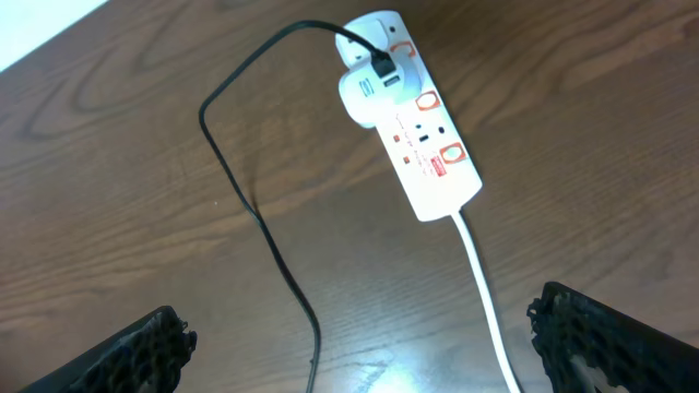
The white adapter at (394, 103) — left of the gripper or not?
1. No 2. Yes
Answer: 1.
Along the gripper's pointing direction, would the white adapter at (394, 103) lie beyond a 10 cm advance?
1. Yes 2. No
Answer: 1.
